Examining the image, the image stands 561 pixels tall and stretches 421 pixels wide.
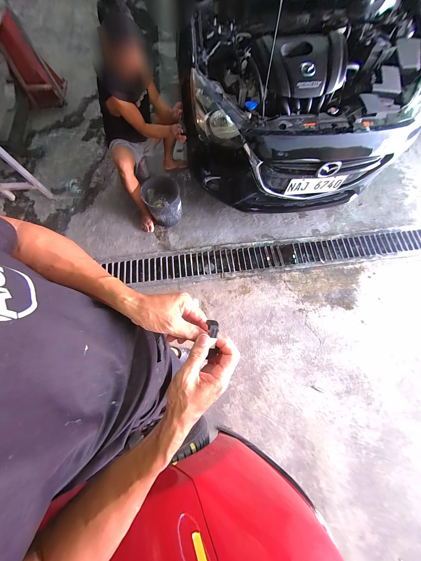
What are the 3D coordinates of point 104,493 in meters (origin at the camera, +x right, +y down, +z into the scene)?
(-0.144, 0.288, 0.240)

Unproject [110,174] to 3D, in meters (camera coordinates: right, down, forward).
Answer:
(-1.077, -1.145, 1.913)

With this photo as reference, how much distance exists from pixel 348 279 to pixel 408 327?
0.744 metres

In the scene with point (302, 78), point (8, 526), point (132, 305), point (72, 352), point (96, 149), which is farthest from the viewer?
point (96, 149)

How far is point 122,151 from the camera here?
1356 mm

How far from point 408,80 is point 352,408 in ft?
7.420

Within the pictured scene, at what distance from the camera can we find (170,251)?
5.112 ft

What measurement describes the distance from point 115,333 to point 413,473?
82.74 inches

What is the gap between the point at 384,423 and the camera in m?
1.229

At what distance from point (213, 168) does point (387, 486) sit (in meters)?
2.538

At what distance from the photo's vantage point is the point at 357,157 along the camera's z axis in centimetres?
108.3

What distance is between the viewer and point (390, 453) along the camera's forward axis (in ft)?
3.872

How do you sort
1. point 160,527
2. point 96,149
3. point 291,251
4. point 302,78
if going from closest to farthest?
point 160,527, point 302,78, point 291,251, point 96,149

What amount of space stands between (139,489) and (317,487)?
1521 millimetres

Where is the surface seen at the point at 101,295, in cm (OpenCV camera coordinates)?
(-17.8, 2.5, 28.8)

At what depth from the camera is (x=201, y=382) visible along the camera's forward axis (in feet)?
0.856

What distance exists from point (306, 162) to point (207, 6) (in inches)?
47.25

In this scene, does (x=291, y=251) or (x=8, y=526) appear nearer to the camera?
(x=8, y=526)

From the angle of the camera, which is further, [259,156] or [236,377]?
[236,377]

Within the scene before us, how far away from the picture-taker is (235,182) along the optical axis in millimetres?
1274

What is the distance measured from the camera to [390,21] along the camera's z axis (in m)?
1.250

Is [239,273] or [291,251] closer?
[239,273]

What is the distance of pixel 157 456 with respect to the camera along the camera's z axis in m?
0.241
